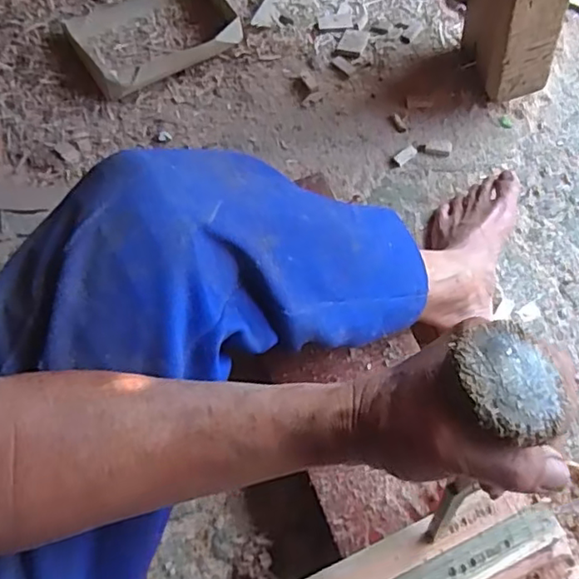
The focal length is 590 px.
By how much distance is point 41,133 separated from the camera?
831 mm

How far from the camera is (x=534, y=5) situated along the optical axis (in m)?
0.610

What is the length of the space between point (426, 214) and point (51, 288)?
1.729 feet

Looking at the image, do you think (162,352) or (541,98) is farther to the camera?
(541,98)

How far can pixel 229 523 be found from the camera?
0.647 meters

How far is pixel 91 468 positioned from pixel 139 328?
0.275 ft

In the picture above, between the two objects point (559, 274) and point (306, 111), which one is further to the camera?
point (306, 111)

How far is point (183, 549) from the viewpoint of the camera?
64.1 centimetres

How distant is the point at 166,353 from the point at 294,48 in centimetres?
63.6

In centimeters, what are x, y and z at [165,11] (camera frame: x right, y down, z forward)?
(-19.1, -43.0, 89.4)

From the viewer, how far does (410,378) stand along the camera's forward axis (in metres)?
0.306

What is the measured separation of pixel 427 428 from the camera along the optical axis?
27.8cm

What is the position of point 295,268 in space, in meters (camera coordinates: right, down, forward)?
(0.006, -0.018, 0.461)

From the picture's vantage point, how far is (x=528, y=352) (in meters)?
0.275

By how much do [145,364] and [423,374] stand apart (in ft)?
0.536

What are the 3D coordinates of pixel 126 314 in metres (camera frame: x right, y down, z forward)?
(-0.093, 0.012, 0.363)

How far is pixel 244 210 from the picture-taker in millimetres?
412

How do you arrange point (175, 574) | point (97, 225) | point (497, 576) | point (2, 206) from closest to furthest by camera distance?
1. point (97, 225)
2. point (497, 576)
3. point (175, 574)
4. point (2, 206)

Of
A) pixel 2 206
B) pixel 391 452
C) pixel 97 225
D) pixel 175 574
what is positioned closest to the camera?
pixel 391 452

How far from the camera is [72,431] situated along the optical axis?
31.5 cm

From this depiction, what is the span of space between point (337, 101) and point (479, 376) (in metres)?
0.646

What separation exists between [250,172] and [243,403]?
18.4 cm

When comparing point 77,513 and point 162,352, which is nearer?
point 77,513
